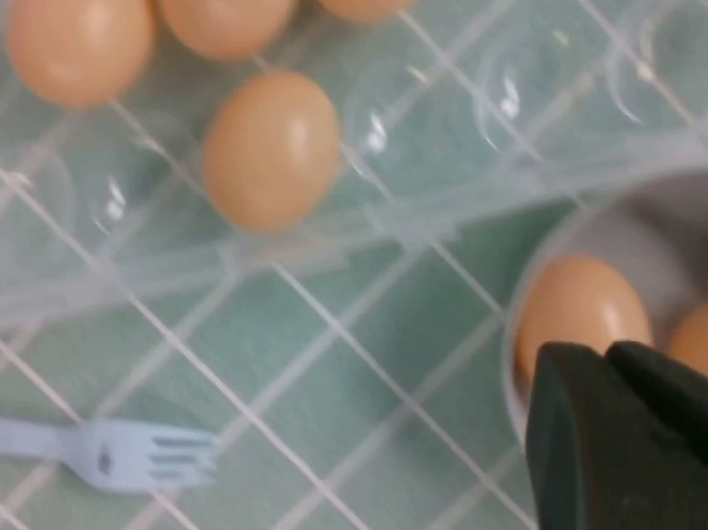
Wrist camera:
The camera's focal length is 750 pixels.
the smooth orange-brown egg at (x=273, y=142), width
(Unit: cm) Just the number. 4.9
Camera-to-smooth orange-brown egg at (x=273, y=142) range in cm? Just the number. 23.1
